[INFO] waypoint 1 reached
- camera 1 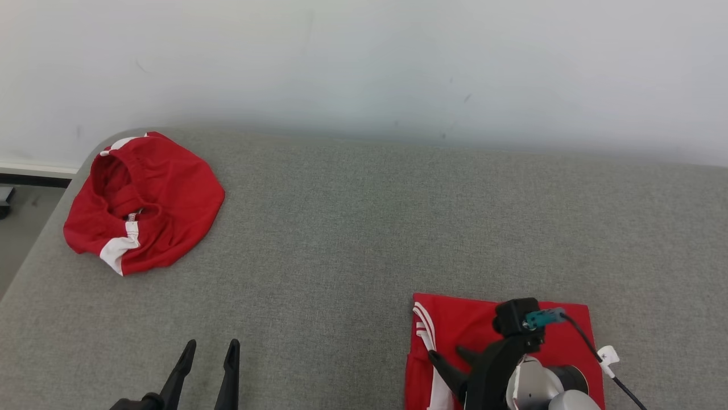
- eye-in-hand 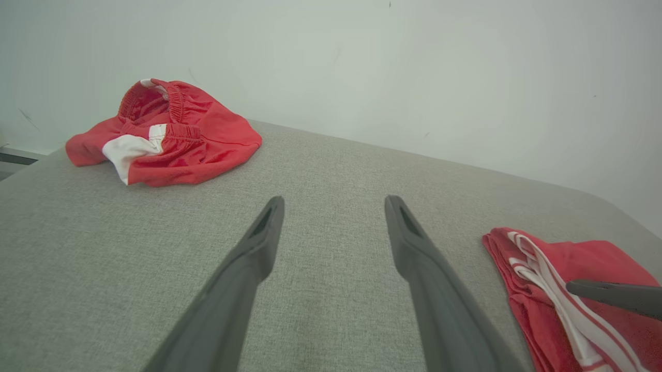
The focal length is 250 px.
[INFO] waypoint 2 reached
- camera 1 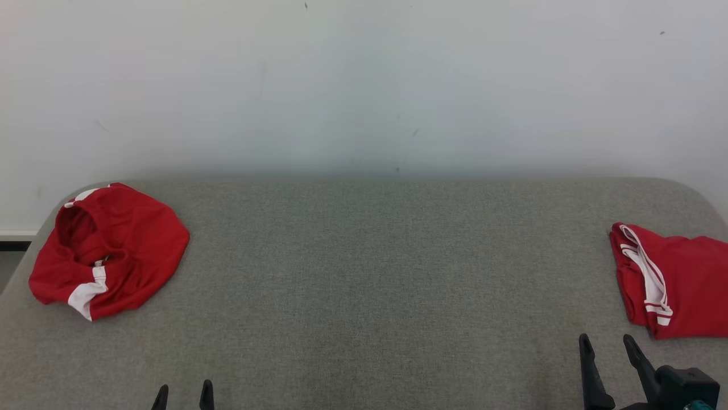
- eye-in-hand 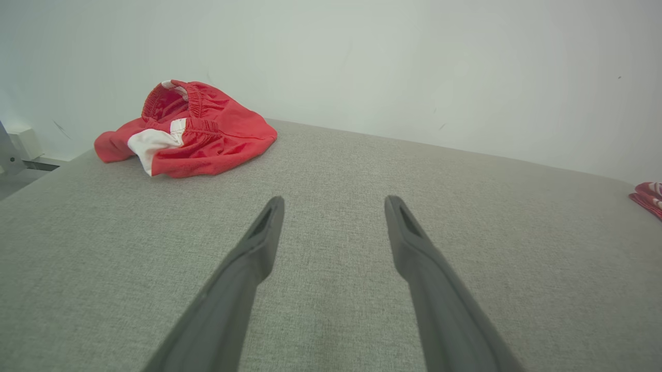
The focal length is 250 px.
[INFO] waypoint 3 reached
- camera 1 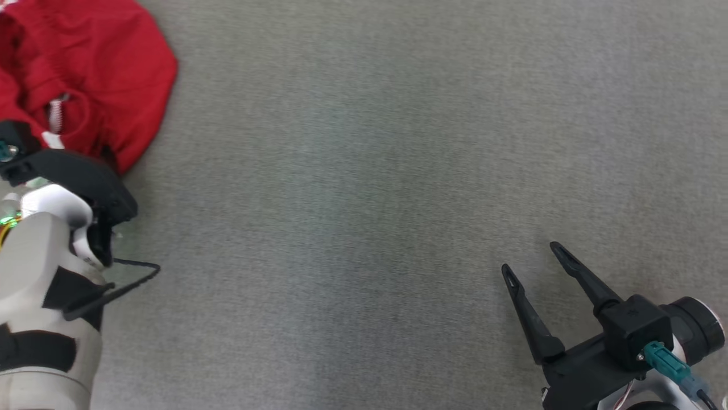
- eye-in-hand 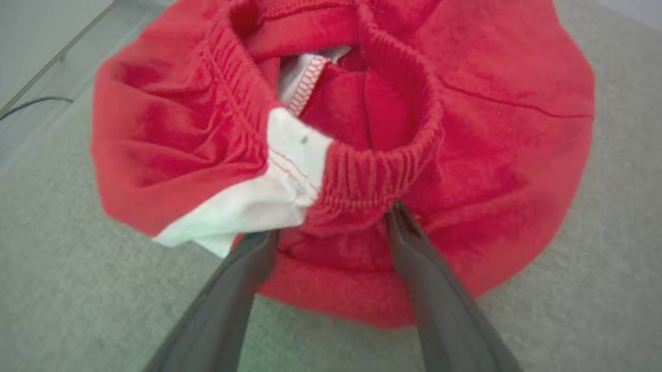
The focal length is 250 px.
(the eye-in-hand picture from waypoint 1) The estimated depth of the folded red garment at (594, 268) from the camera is 236 mm.
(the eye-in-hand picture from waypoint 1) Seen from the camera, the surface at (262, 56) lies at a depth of 547 mm.
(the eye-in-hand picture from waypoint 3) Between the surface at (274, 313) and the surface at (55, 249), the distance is 94 mm.
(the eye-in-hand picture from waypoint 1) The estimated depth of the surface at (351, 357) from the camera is 174 mm.
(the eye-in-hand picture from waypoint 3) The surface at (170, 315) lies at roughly 87 mm from the camera.
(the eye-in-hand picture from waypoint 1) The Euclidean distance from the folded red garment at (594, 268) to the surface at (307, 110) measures 572 mm.
